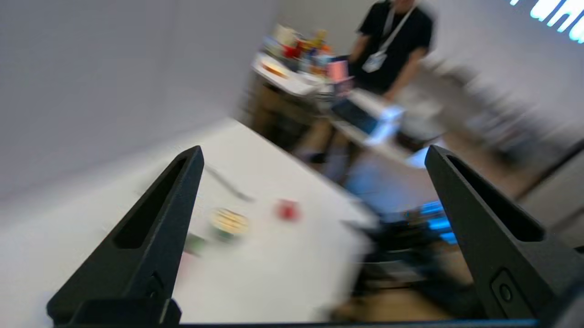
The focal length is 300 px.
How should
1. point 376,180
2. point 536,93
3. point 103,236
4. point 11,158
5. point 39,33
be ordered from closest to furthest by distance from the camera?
point 39,33 < point 11,158 < point 103,236 < point 376,180 < point 536,93

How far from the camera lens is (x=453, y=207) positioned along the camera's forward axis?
0.102m

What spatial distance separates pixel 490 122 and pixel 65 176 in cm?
432.3

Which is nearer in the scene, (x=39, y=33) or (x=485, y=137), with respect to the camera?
(x=39, y=33)

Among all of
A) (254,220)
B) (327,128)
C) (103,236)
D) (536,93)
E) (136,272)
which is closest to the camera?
(136,272)

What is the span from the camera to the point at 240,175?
0.866 meters

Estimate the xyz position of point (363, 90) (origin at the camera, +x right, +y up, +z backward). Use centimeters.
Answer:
(44.5, 51.3, -195.3)

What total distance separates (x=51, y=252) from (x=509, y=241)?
26.02 inches

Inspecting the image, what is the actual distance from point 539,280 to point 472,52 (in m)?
4.323

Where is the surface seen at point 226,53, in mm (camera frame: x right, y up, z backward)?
(-189, 312, -795)

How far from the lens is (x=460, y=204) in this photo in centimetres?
9.8

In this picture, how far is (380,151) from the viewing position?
129.6 centimetres

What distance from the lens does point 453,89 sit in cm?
378.1

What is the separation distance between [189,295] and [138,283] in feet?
1.807

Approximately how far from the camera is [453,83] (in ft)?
12.312

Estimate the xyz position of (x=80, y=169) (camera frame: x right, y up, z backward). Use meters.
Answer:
(-0.451, -0.003, -0.610)

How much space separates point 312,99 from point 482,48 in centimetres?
303.4

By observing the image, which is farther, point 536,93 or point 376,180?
point 536,93

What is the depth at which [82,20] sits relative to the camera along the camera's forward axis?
1.428 feet

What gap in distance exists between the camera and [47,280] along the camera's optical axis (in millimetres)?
476

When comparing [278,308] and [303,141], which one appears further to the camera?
[303,141]

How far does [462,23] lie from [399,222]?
376.7 cm

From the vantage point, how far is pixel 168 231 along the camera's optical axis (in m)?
0.084
